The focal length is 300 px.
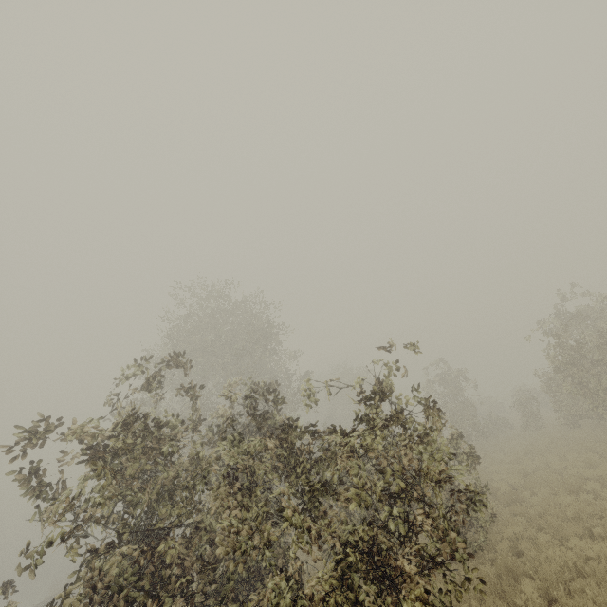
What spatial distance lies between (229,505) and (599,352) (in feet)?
57.6

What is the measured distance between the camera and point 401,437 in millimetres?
6043

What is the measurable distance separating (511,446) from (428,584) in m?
21.5

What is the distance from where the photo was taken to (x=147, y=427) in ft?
20.0

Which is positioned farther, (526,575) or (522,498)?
(522,498)

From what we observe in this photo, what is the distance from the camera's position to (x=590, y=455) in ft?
43.0

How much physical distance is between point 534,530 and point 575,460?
18.1 ft

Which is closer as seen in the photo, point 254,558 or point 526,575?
point 254,558

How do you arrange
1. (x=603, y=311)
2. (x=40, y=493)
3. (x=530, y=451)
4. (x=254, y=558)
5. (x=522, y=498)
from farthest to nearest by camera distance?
(x=530, y=451) > (x=603, y=311) > (x=522, y=498) > (x=40, y=493) > (x=254, y=558)

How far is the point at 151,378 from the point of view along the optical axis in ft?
24.1

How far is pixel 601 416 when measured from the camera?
54.5 ft

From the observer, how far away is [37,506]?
566 centimetres

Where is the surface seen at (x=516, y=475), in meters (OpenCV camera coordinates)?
(9.88, 7.98, 14.08)

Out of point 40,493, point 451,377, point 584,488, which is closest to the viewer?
point 40,493

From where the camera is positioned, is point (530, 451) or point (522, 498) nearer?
point (522, 498)

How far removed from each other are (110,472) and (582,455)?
17693 mm

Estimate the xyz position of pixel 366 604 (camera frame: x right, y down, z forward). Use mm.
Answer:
(812, 3878, 3908)

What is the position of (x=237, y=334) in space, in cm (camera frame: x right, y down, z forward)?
(-463, 217, 2133)

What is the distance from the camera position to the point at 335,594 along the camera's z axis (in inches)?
178

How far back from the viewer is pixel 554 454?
15.2 metres

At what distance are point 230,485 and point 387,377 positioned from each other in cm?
385
